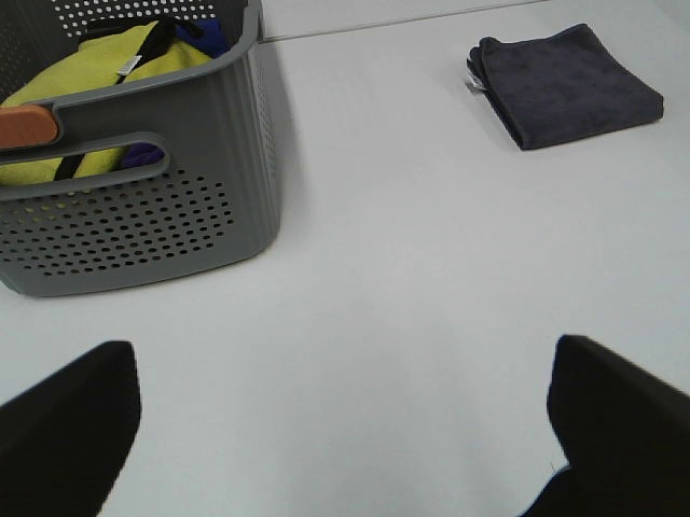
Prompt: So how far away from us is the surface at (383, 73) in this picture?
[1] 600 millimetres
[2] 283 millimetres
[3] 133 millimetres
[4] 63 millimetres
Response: 1

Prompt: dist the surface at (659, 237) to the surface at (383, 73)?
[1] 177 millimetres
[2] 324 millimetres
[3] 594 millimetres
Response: 2

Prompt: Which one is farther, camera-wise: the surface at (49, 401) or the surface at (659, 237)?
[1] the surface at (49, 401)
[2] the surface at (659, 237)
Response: 2

